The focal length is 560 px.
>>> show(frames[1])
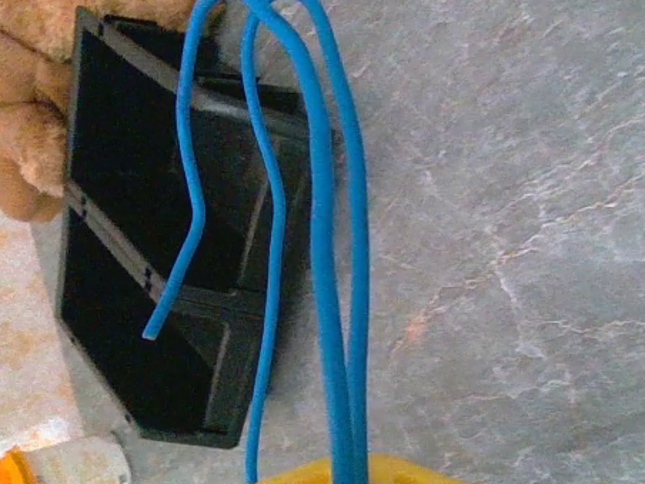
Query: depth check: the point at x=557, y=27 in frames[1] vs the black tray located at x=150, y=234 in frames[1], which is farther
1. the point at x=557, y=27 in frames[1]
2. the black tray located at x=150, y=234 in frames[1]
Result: 2
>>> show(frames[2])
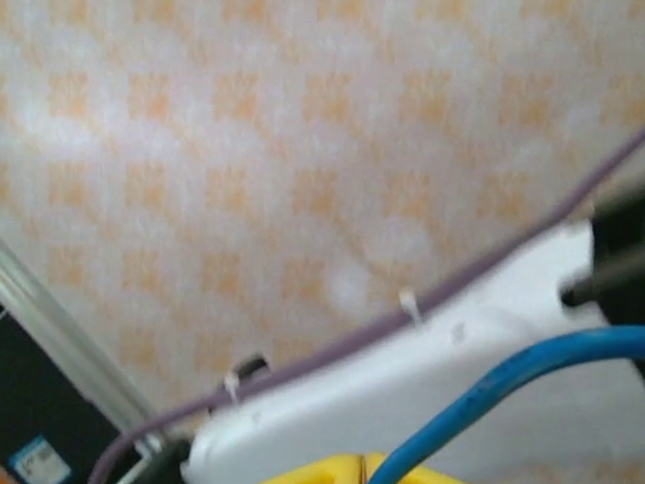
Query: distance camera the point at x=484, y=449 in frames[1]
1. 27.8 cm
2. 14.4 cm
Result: 1
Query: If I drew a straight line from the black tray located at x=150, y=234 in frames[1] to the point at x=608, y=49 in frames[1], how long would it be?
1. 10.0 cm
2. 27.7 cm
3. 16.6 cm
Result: 2
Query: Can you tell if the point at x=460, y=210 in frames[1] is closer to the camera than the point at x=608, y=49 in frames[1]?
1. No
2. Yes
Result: 1
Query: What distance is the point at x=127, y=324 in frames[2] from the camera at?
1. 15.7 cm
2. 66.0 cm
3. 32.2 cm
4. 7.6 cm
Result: 2
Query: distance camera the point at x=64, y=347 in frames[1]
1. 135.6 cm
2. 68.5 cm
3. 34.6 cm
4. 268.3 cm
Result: 2
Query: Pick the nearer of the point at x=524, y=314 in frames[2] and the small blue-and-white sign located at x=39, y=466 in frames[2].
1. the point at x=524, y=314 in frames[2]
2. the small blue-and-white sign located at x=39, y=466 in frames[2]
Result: 1
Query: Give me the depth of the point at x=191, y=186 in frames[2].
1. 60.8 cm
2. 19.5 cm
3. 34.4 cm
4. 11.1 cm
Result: 1
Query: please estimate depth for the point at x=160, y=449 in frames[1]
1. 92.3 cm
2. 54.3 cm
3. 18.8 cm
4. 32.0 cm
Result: 2
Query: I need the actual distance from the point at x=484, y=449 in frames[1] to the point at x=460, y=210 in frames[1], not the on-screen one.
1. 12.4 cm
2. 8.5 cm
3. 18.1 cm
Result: 1
